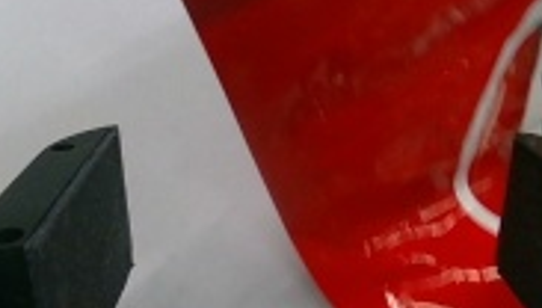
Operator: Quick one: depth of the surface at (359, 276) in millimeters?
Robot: 120mm.
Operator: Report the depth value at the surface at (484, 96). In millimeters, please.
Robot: 127mm.
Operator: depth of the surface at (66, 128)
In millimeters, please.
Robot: 140mm.
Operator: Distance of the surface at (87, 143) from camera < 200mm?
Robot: Yes.
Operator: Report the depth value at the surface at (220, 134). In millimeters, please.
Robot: 141mm.
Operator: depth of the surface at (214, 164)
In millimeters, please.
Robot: 136mm.
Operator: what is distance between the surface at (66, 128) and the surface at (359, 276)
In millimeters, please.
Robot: 70mm.
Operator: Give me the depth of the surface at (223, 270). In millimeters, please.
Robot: 123mm.
